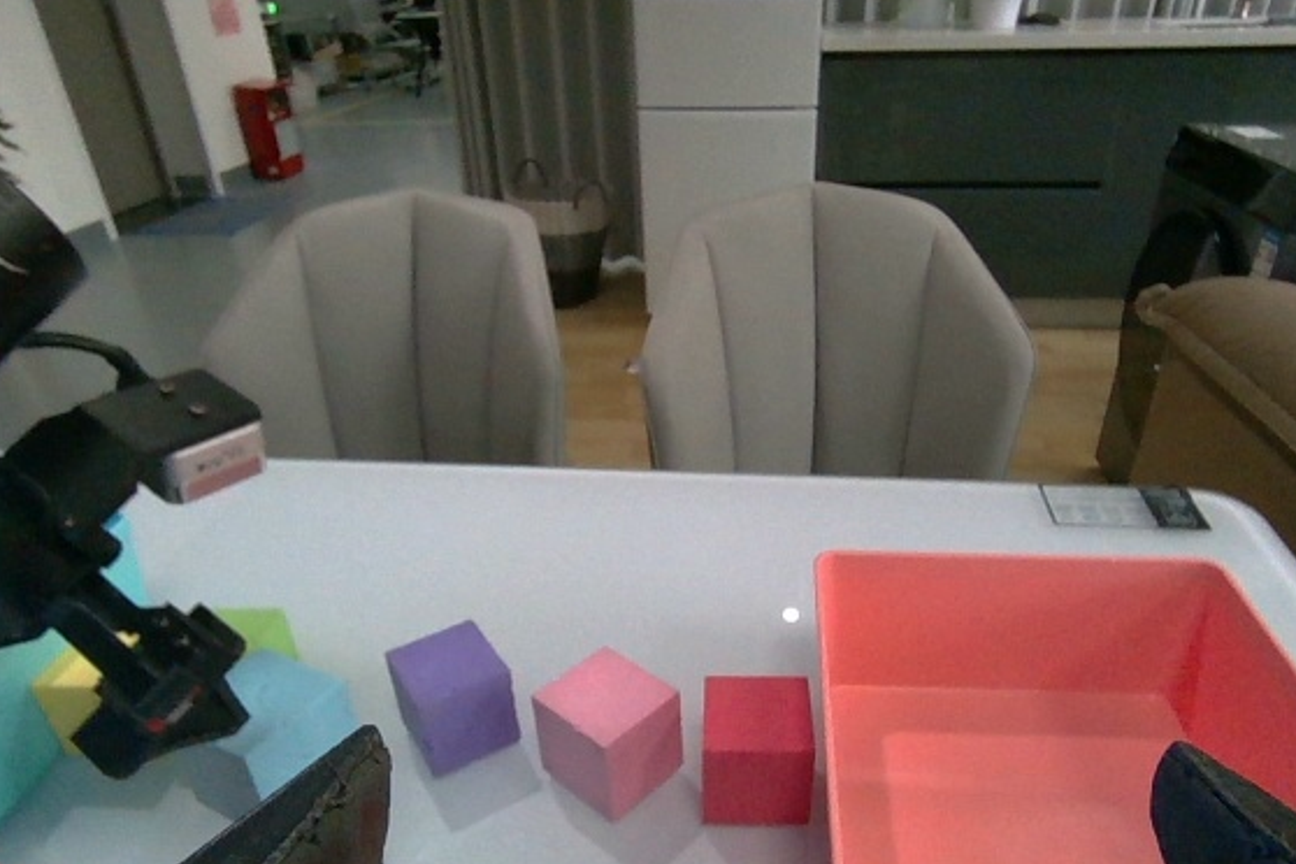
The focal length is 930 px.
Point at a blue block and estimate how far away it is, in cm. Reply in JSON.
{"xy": [300, 707], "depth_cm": 48.8}
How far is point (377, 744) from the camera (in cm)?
10.5
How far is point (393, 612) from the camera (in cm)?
71.9
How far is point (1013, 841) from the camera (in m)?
0.516
